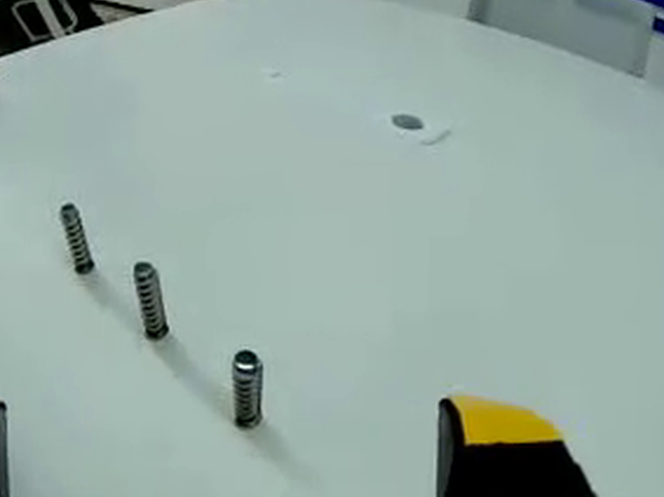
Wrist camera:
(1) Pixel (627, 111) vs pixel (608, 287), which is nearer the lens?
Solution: pixel (608, 287)
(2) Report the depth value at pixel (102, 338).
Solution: 29.9 cm
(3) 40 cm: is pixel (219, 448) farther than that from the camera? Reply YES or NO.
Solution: NO
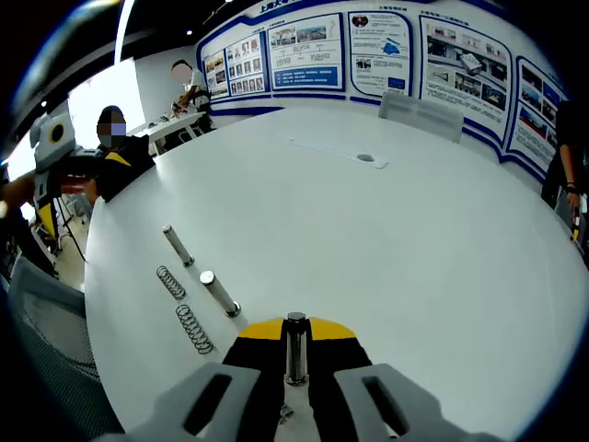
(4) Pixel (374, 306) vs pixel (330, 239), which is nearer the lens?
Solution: pixel (374, 306)
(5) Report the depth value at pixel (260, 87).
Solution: 246.0 cm
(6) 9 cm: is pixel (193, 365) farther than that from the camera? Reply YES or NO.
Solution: YES
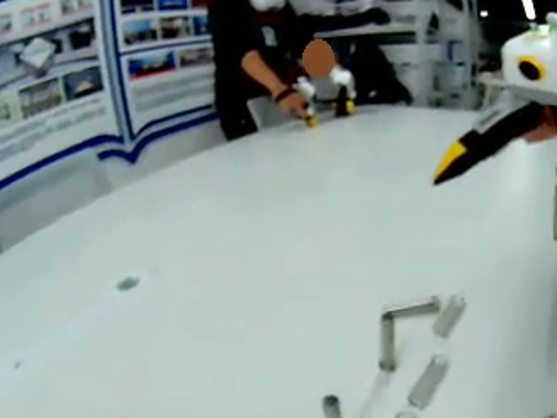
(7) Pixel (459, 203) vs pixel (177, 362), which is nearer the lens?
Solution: pixel (177, 362)
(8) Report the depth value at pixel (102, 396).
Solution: 30.0 cm
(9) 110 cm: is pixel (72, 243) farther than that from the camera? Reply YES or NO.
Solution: NO
